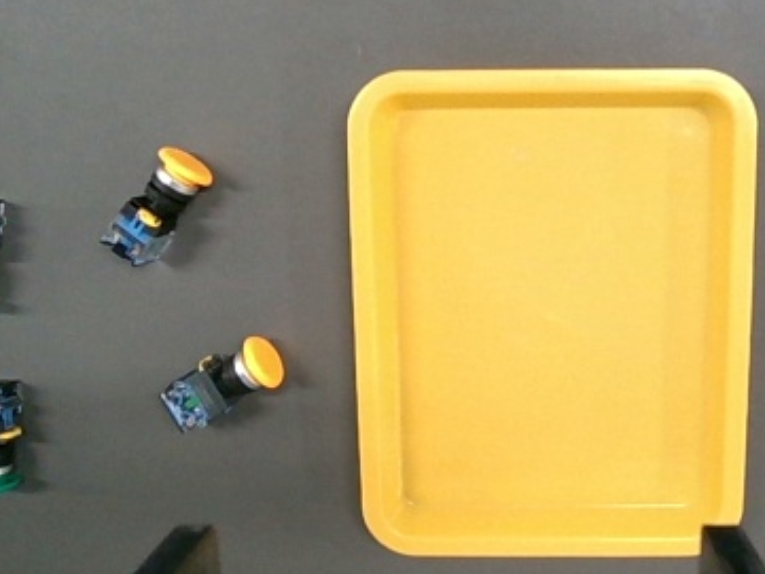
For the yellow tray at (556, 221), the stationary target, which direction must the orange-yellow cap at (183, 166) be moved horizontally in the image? Right
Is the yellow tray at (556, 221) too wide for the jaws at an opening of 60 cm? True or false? False
